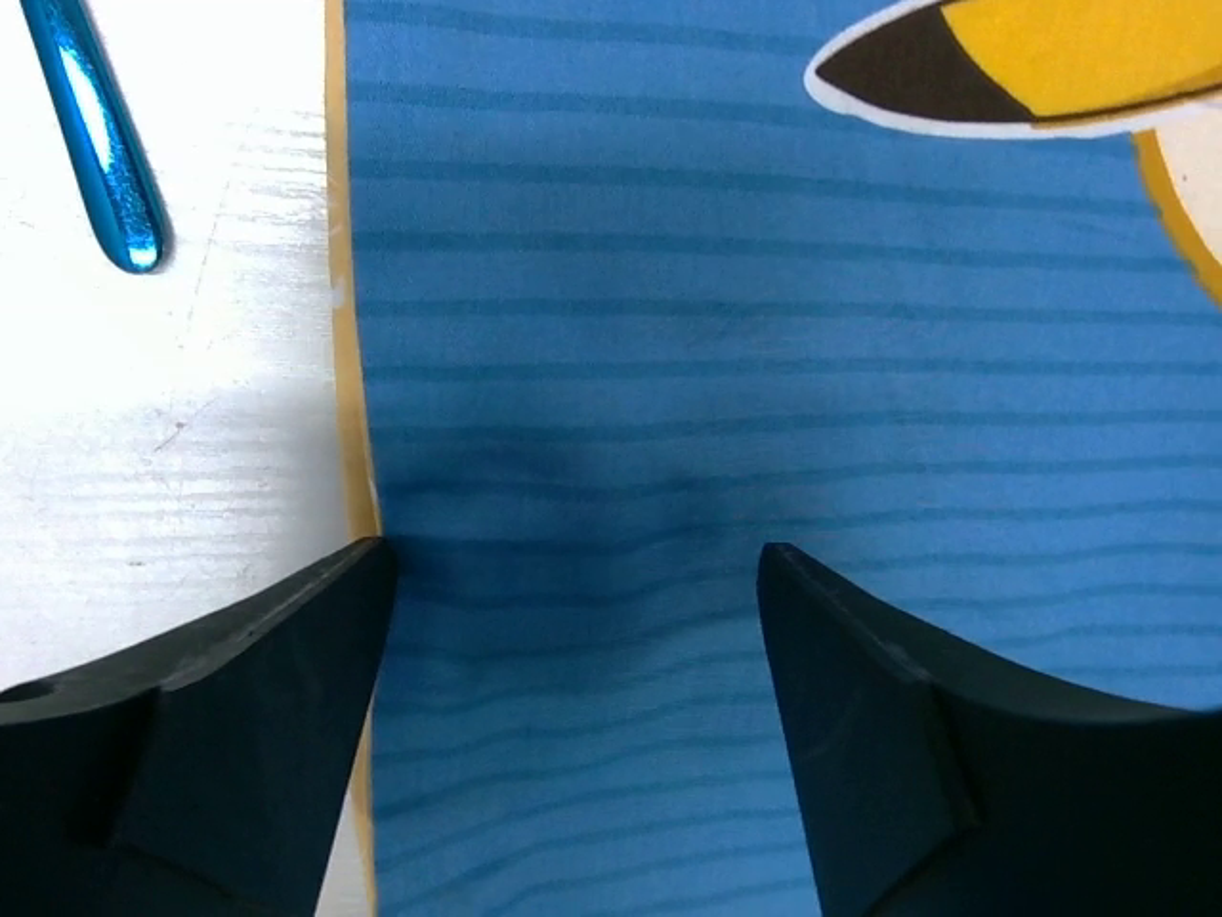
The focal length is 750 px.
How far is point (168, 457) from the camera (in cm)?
13.8
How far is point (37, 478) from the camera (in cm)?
13.4
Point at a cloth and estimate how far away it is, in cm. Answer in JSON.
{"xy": [690, 316], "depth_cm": 14.8}
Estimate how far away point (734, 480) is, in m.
0.16
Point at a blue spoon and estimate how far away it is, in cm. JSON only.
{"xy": [125, 211], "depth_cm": 12.3}
